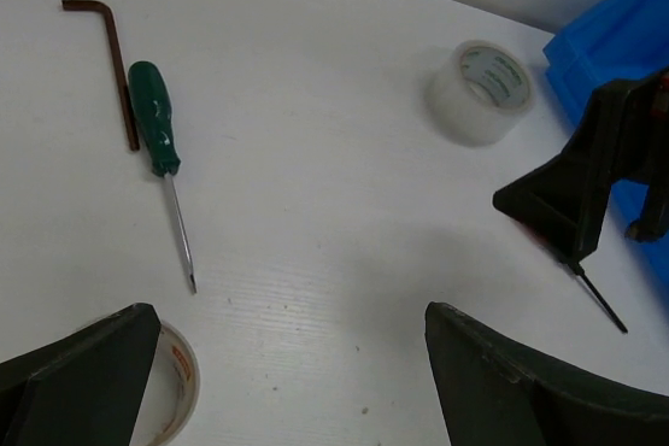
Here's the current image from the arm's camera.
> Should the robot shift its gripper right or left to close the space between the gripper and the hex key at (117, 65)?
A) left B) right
A
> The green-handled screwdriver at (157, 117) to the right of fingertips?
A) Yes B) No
B
